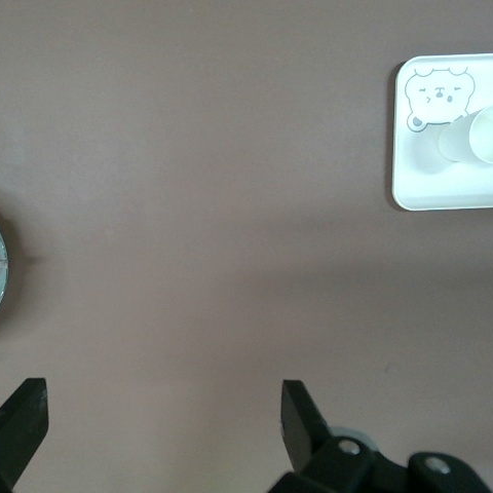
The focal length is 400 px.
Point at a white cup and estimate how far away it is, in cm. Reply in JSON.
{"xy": [479, 138], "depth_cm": 52.6}
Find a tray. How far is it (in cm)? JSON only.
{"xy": [440, 89], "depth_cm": 58.1}
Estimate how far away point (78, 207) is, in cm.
60.8
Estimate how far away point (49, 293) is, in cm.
62.7
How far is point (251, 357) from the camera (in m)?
0.642
